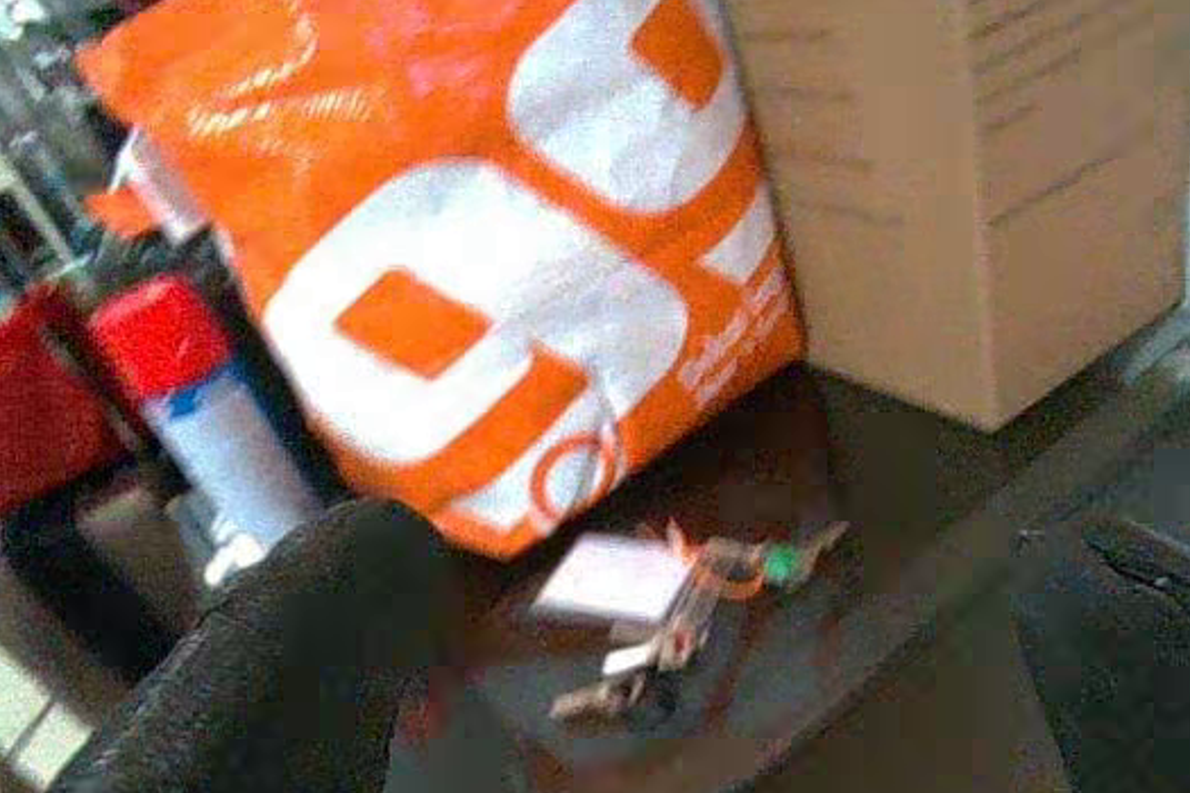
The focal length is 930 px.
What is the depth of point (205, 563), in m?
0.66
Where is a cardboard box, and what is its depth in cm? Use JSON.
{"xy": [971, 100], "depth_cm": 39.4}
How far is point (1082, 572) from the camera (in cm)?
8.7
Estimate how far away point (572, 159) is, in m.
0.45
